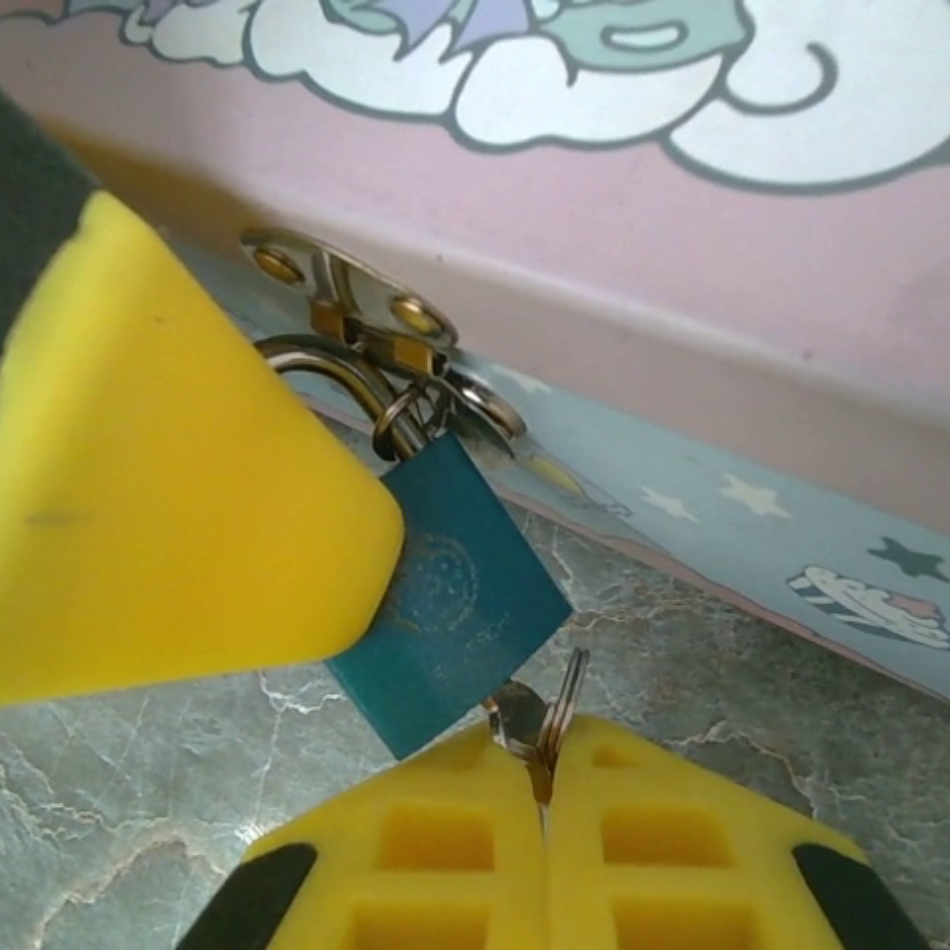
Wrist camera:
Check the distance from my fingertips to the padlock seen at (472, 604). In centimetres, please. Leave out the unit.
2.5
